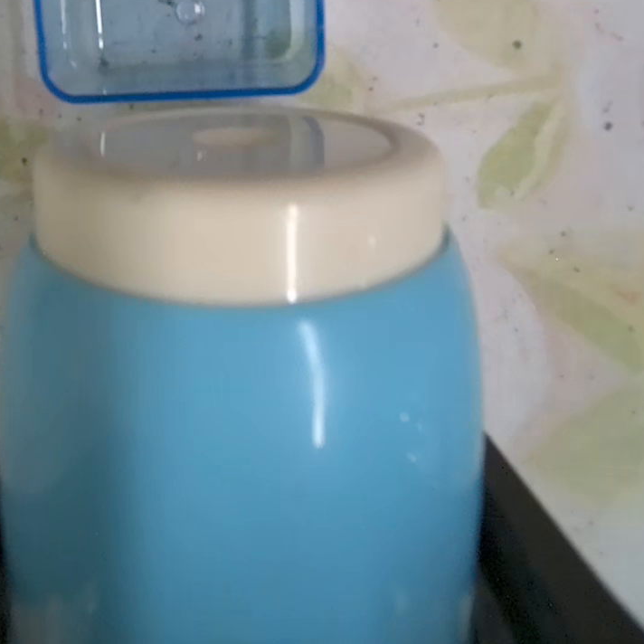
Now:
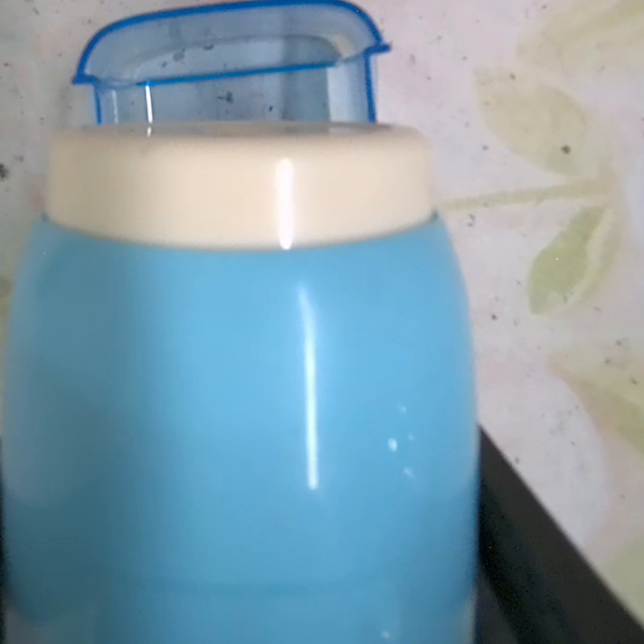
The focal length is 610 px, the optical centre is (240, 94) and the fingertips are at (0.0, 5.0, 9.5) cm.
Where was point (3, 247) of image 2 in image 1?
out of view
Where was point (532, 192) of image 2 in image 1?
[482, 88]
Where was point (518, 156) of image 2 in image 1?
[469, 53]
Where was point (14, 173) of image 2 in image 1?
out of view
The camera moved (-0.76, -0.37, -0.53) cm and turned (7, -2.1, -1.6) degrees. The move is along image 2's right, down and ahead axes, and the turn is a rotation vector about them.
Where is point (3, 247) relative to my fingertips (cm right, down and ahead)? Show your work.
In image 1: out of view, so can't triangulate
Estimated depth: about 14.1 cm
Right of the camera: about -5.5 cm
Down from the camera: about 3.3 cm
Offset = (right, down, depth) - fingertips = (-5.5, 3.3, 14.1) - (0.0, 5.0, 9.5) = (-5.5, -1.7, 4.6) cm
Between the fingers? no
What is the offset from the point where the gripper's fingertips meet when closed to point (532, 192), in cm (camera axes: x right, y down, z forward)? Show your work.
In image 1: (482, 88)
Lens distortion: small
Corrected for the turn = (482, 88) rotated by (-7, 2.1, 1.6) degrees = (509, 171)
Disparity in x = 509 - 532 = -23 px
Pixels from centre = 509 - 240 = 269 px
Depth = (focal length * move right - pixels from centre * move ahead) / disparity = (610 * (-0.76) - 269 * (-0.53)) / (-23) = (-463.6 - (-142.57)) / (-23) = -321.03 / (-23) = 14.0 cm
Right of the camera = (x - centre x) * depth / focal length = (532 - 240) * 14.0 / 610 = 6.7 cm
Down from the camera = (y - centre y) * depth / focal length = (192 - 94) * 14.0 / 610 = 2.2 cm
Offset = (right, down, depth) - fingertips = (6.7, 2.2, 14.0) - (0.0, 5.0, 9.5) = (6.7, -2.8, 4.5) cm
Between the fingers? no
